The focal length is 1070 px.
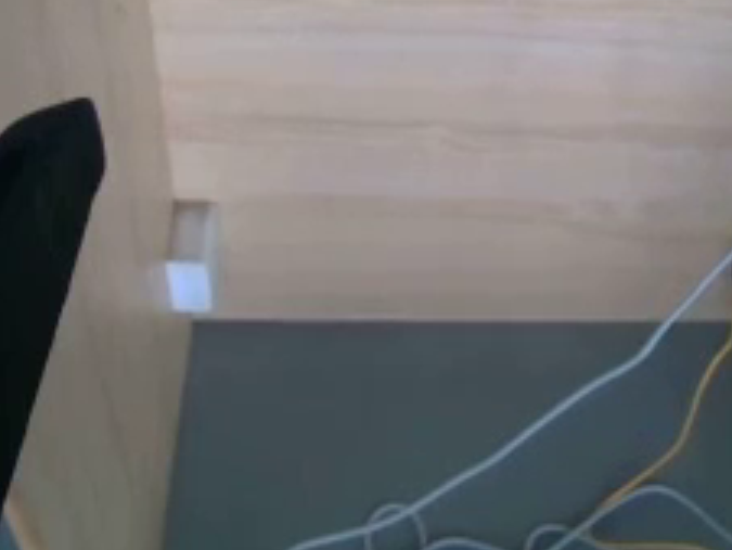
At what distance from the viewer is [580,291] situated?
1.241 meters

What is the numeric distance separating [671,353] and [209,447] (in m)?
0.524

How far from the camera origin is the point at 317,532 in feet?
3.717

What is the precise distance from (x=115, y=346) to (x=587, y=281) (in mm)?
583

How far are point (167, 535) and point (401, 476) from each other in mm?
241

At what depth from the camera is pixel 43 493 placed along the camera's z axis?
0.656 m

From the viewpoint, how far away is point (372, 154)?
1060 millimetres

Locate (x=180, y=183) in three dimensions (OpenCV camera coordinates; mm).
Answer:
(-176, -88, 1084)

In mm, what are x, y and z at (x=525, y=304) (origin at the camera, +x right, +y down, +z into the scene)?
(187, 36, 1253)

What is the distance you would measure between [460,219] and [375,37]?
260 millimetres

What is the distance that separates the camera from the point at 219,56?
3.152ft

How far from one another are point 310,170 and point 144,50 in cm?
23.1

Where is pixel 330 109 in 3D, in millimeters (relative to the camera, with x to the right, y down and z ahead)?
(-29, -151, 1011)

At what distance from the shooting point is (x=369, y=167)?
1072 millimetres

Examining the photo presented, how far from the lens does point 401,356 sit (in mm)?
1244

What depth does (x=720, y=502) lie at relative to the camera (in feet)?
3.792

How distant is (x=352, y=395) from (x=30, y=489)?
61.2cm

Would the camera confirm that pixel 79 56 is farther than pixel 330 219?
No

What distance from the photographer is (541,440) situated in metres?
1.191
